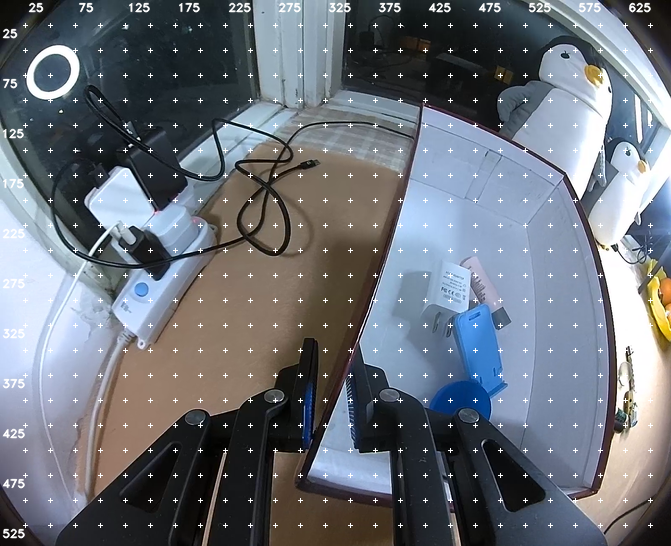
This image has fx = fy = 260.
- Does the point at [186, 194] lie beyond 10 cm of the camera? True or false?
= True.
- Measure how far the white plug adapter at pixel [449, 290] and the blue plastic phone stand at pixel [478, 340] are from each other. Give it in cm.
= 4.7
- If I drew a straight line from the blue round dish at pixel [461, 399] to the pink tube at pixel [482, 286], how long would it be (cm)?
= 10.0
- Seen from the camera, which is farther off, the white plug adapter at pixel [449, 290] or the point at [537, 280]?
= point at [537, 280]
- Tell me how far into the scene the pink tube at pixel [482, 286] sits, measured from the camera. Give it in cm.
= 19.9
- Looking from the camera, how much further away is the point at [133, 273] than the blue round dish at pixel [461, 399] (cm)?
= 3.5
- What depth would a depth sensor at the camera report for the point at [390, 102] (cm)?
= 37.2
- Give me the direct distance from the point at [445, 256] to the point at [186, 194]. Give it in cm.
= 25.2
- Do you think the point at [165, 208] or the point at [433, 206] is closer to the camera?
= point at [165, 208]
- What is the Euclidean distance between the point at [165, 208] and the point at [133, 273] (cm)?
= 6.8
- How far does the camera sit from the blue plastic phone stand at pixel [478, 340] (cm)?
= 17.1
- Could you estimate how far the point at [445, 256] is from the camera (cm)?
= 23.4
